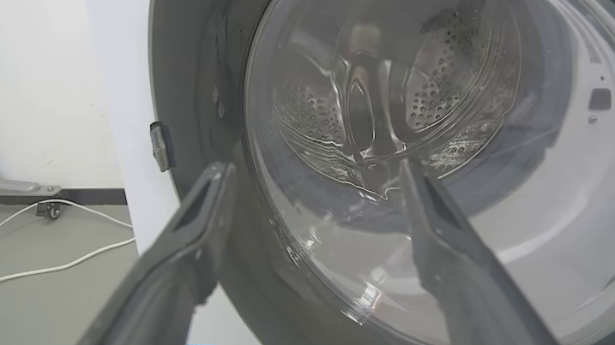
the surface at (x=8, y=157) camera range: 1139 millimetres
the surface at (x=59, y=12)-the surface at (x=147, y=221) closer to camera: the surface at (x=147, y=221)
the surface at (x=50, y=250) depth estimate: 1025 millimetres
